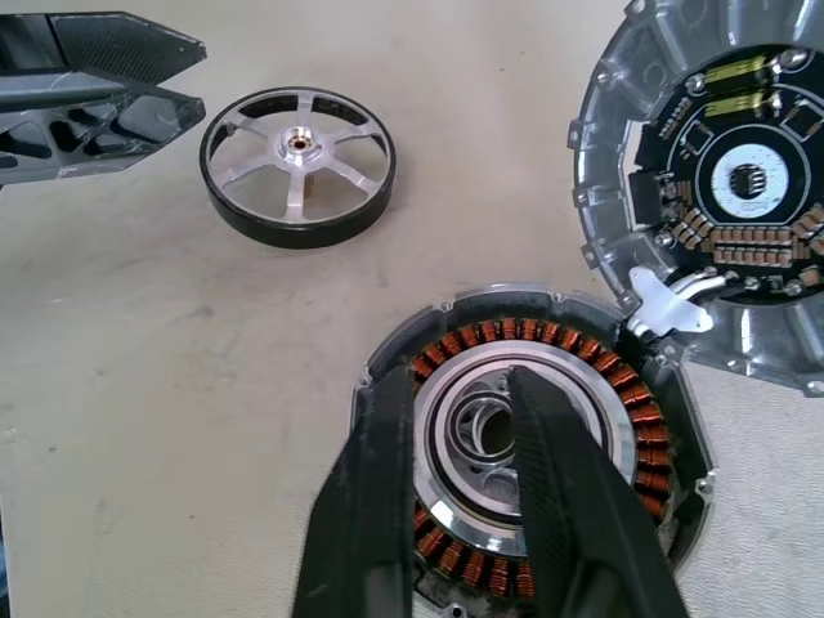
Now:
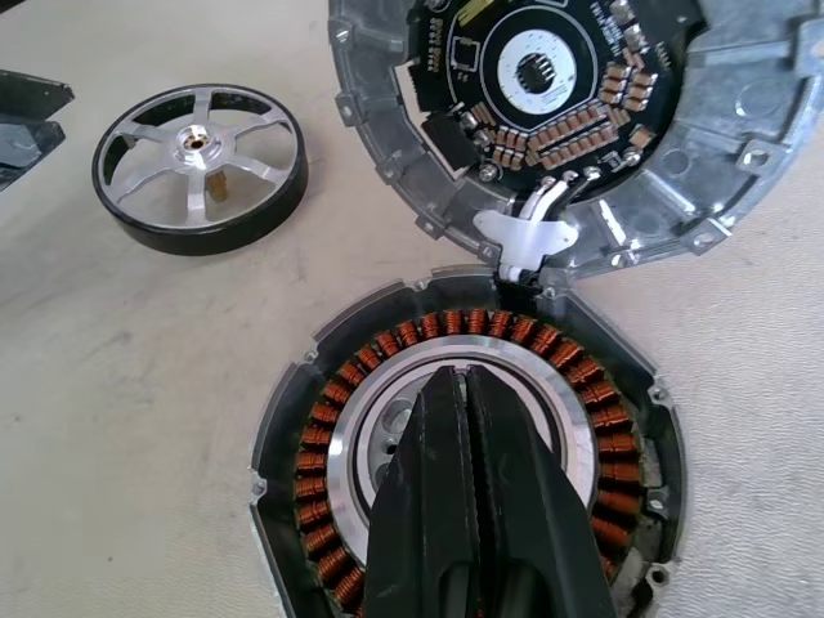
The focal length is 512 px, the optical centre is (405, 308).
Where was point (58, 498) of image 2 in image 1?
[140, 453]
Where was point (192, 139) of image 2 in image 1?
[296, 139]
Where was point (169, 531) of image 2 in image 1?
[247, 498]
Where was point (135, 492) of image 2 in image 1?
[215, 458]
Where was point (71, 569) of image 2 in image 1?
[152, 519]
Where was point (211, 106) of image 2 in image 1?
[312, 109]
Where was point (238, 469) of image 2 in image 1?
[316, 453]
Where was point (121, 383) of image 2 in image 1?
[203, 355]
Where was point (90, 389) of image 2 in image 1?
[172, 356]
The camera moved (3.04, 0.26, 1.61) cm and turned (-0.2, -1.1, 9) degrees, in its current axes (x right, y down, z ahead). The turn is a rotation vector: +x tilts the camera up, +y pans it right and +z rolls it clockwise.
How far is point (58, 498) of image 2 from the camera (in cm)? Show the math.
Same point in image 1: (140, 453)
Lens distortion: small
Without the rotation = (140, 453) rotated by (0.2, 1.1, -9) degrees = (178, 488)
Parallax in x = 178 - 58 = 120 px
Pixels from centre = 178 - 405 = -227 px
Depth = (focal length * move right - pixels from centre * move ahead) / parallax = (512 * 3.04 - (-227) * 1.61) / 120 = (1556.48 - (-365.47)) / 120 = 1921.95 / 120 = 16.0 cm
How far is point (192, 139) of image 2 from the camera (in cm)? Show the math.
Same point in image 1: (296, 139)
Lens distortion: small
Without the rotation = (296, 139) rotated by (0.2, 1.1, -9) degrees = (281, 156)
Parallax in x = 281 - 192 = 89 px
Pixels from centre = 281 - 405 = -124 px
Depth = (focal length * move right - pixels from centre * move ahead) / parallax = (512 * 3.04 - (-124) * 1.61) / 89 = (1556.48 - (-199.64)) / 89 = 1756.12 / 89 = 19.7 cm
